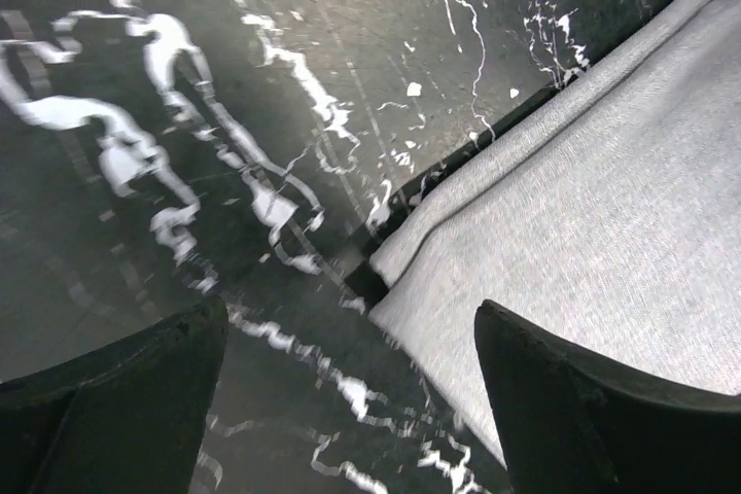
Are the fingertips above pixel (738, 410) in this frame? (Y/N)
Y
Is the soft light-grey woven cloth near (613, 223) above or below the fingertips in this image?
above
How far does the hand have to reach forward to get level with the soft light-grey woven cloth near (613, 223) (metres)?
~0.080 m
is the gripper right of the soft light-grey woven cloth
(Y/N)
N
